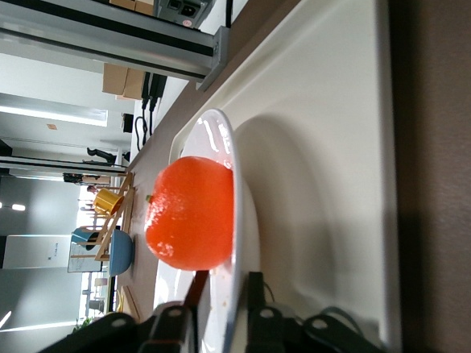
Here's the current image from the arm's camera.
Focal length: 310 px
Looking at the fingertips, which is closer: the orange at <189, 216> or the plate at <209, 139>?
Answer:
orange
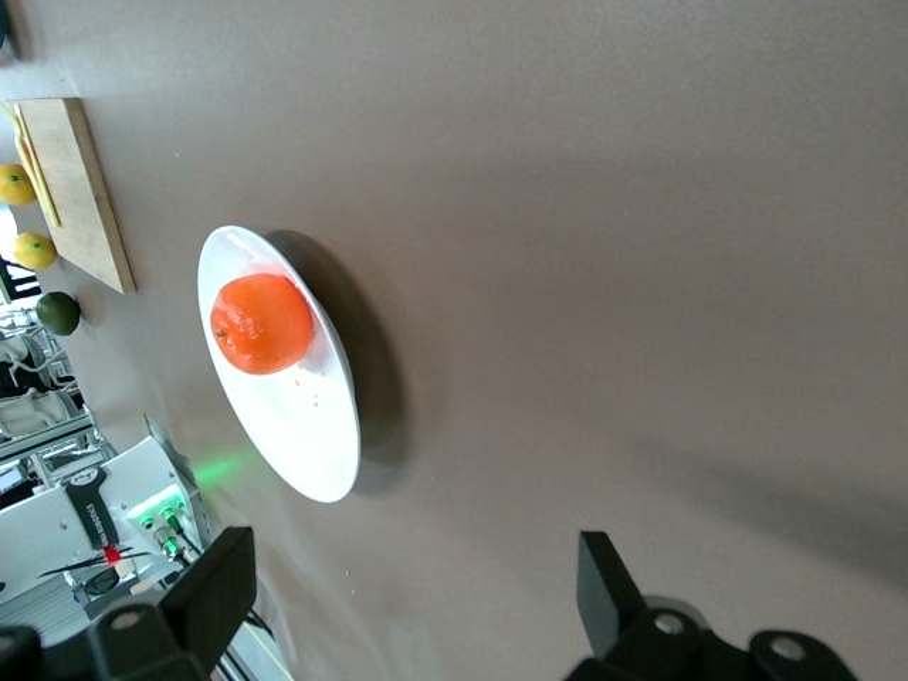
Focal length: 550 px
Looking at the fingertips, which is closer: the plate at <298, 417> or the orange at <260, 312>?
Answer:
orange
